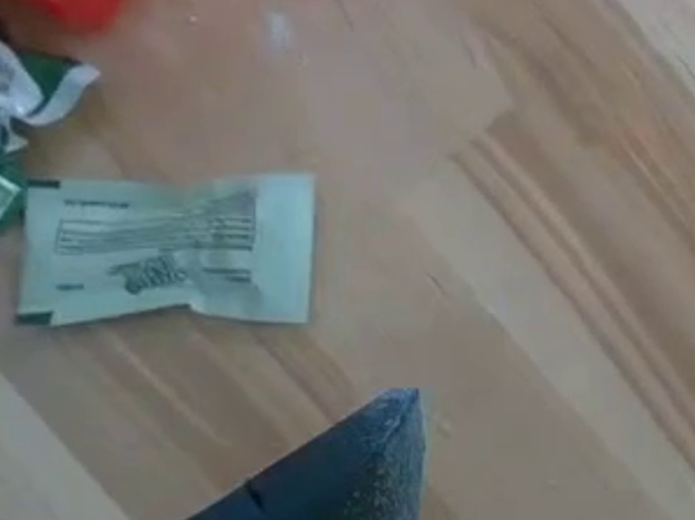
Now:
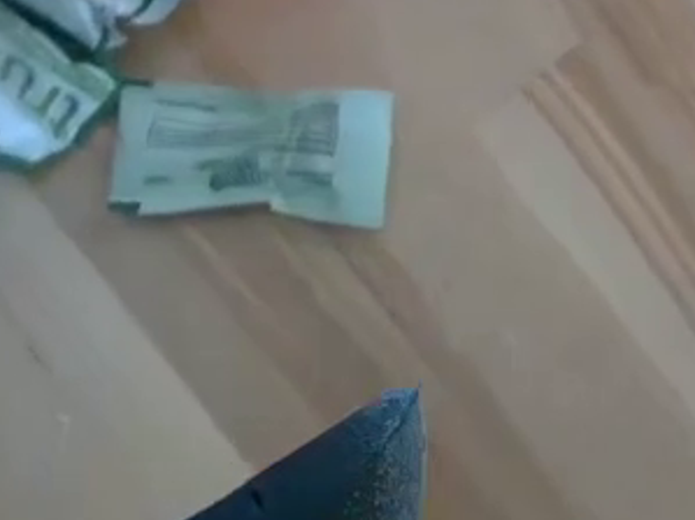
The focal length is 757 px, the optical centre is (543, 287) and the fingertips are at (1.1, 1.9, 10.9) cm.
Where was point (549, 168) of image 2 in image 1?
[484, 242]
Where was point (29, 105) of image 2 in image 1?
out of view
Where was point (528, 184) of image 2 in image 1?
[463, 262]
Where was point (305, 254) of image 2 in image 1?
[231, 356]
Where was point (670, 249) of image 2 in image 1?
[617, 321]
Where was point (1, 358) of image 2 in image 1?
out of view
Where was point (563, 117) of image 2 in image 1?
[498, 186]
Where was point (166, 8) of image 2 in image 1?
[65, 104]
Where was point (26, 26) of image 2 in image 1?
out of view
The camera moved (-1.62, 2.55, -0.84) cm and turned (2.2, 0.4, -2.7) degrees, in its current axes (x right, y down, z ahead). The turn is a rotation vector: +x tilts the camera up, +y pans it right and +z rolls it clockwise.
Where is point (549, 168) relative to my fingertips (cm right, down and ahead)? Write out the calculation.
Match in image 1: (484, 242)
Lens distortion: small
Corrected for the turn = (484, 242) rotated by (-2.2, -0.4, 2.7) degrees = (480, 268)
Disparity in y = 268 - 168 = 100 px
Pixels from centre = 268 - 287 = -19 px
Depth = (focal length * move down - pixels from centre * move ahead) / disparity = (757 * 2.55 - (-19) * (-0.84)) / 100 = (1930.35 - 15.96) / 100 = 1914.39 / 100 = 19.1 cm
Right of the camera = (x - centre x) * depth / focal length = (549 - 543) * 19.1 / 757 = 0.2 cm
Down from the camera = (y - centre y) * depth / focal length = (168 - 287) * 19.1 / 757 = -3.0 cm
From the fingertips = (right, down, depth) - fingertips = (0.2, -3.0, 19.1) - (1.1, 1.9, 10.9) = (-0.9, -4.9, 8.2) cm
Would closing now pinch that exact spot? no
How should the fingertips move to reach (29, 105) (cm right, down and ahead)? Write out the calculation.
Match in image 1: out of view, so can't triangulate
Depth ~ 16.2 cm
Right of the camera ~ -11.2 cm
Down from the camera ~ -4.0 cm
From the fingertips = (right, down, depth) - fingertips = (-11.2, -4.0, 16.2) - (1.1, 1.9, 10.9) = (-12.3, -5.9, 5.3) cm
Would closing now pinch that exact spot? no
